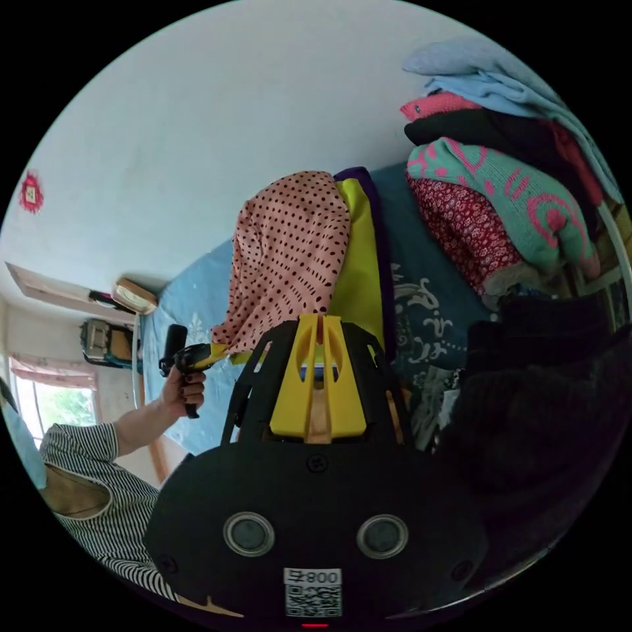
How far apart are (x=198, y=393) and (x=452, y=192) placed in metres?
0.55

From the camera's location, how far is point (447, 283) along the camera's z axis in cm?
30.5

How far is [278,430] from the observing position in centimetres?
5.9

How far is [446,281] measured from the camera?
30.7 cm

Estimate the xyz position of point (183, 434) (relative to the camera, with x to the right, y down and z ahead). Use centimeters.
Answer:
(-80.3, 67.0, 78.6)

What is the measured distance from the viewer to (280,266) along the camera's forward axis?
353 millimetres

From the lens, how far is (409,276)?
0.34m

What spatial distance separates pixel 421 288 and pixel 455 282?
72mm

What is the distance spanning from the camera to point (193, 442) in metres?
0.73

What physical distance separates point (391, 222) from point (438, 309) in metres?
0.24

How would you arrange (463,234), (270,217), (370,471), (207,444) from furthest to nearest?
(207,444) → (270,217) → (463,234) → (370,471)

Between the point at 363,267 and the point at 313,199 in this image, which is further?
the point at 313,199

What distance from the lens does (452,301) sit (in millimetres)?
293

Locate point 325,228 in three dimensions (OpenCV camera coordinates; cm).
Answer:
(1.1, -16.0, 29.5)

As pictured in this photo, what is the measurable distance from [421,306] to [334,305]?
7.13 inches

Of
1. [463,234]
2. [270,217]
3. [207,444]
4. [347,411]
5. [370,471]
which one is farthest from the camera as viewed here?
[207,444]

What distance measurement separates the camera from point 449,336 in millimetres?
278

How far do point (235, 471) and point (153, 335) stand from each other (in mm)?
1845

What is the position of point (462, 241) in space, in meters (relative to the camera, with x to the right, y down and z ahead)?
(0.235, -0.130, 0.231)

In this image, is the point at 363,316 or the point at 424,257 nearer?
the point at 363,316

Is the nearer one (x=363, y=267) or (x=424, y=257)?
(x=363, y=267)

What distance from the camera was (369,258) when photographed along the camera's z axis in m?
0.26

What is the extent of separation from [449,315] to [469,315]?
39 mm
